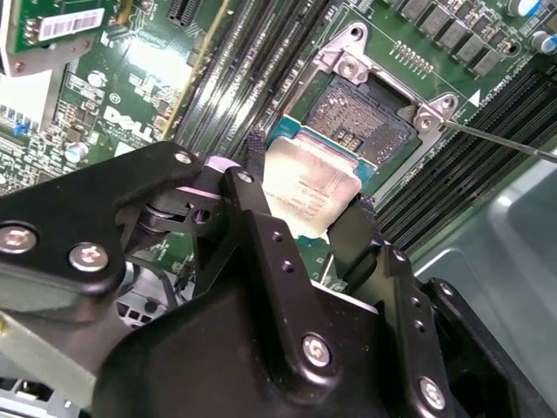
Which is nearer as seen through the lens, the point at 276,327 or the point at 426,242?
the point at 276,327

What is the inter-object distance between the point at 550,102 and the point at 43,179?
0.271m

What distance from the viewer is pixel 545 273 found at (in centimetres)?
15.5

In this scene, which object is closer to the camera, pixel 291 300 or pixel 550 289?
pixel 291 300

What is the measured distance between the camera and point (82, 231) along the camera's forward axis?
0.214 feet

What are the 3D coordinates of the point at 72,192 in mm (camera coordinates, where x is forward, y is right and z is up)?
(72, -43, 3)

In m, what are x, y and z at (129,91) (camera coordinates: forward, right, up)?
(0.170, -0.073, 0.057)

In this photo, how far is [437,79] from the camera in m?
0.159

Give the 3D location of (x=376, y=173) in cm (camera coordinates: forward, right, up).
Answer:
(18.7, 5.4, 1.8)

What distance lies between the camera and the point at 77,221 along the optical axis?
6.6 cm

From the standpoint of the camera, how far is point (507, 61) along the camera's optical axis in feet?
0.502

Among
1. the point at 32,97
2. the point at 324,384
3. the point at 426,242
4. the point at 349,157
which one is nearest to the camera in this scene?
the point at 324,384

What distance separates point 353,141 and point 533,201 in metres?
0.099

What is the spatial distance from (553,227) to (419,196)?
0.062 m

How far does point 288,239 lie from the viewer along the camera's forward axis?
87 millimetres

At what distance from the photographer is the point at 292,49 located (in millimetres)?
153

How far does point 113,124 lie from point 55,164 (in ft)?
0.157

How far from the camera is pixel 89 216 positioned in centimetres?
6.9

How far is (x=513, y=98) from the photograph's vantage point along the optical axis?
161 millimetres

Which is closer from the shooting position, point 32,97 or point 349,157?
point 349,157

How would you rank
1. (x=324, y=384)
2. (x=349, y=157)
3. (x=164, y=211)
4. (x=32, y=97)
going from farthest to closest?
(x=32, y=97)
(x=349, y=157)
(x=164, y=211)
(x=324, y=384)

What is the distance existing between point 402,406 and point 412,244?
0.163m

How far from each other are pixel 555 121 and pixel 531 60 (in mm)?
34
